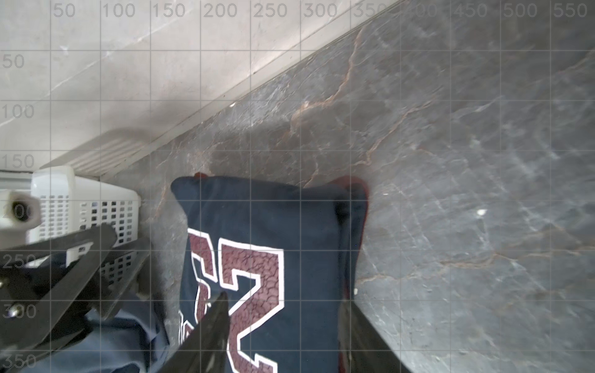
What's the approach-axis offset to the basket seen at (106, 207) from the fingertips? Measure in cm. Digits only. 23.2
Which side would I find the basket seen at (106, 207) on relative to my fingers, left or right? left
